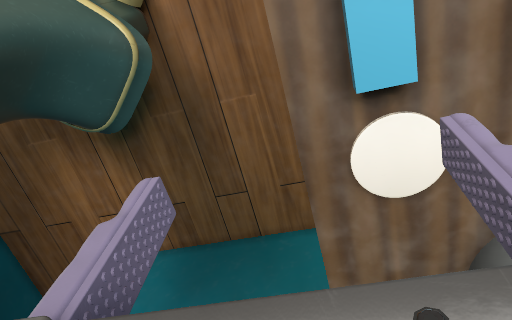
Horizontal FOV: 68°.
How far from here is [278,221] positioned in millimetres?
1511

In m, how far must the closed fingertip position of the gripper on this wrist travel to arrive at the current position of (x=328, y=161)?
0.310

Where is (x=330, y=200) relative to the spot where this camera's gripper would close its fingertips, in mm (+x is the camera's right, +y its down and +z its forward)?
(79, 47, 327)

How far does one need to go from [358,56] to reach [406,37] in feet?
0.152

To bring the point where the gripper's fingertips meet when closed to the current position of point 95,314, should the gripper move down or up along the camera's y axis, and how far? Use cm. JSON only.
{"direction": "down", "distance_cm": 3.9}

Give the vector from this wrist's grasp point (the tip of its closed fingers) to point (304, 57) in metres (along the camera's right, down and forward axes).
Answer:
(0.036, -0.113, 0.248)

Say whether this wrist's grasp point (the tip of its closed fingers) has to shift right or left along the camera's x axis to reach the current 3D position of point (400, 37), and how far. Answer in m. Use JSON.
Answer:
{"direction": "right", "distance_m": 0.122}

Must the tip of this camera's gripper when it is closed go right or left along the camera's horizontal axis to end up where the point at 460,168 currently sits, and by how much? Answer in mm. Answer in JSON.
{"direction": "right", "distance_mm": 50}

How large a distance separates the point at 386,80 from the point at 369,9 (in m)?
0.071

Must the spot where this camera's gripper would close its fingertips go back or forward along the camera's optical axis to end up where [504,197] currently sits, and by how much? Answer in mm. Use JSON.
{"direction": "back", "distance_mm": 57}

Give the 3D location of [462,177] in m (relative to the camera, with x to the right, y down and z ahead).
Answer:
(0.067, 0.006, 0.122)

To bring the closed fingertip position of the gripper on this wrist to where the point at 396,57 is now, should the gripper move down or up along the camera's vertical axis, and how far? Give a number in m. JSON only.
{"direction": "up", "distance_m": 0.104}

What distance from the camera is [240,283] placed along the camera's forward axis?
134.2 centimetres

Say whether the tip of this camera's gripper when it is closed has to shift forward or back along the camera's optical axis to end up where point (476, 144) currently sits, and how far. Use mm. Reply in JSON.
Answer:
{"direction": "back", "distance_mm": 38}

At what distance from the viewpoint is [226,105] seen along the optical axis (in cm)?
130.3

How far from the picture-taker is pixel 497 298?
54 mm

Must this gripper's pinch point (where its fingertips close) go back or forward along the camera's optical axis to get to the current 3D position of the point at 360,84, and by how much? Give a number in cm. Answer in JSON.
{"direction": "forward", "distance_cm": 23.1}

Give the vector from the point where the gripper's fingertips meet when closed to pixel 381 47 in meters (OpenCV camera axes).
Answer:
(0.105, -0.113, 0.212)

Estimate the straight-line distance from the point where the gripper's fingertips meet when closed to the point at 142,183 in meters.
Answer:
0.062
